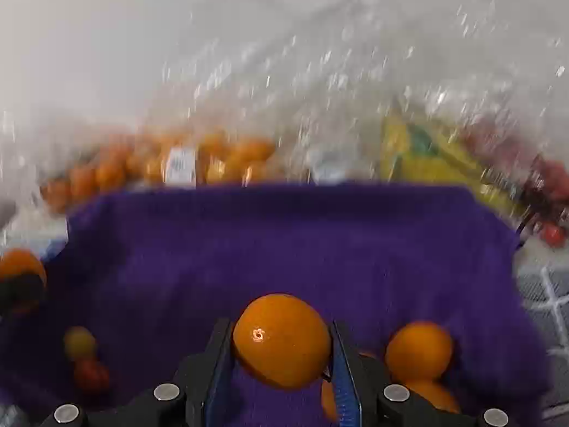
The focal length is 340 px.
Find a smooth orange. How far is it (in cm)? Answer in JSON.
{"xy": [279, 336], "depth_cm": 10.1}
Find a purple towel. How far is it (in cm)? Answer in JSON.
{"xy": [148, 269], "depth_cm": 25.9}
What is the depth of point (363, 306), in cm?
20.5
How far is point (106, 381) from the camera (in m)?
0.175
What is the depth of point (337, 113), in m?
0.285
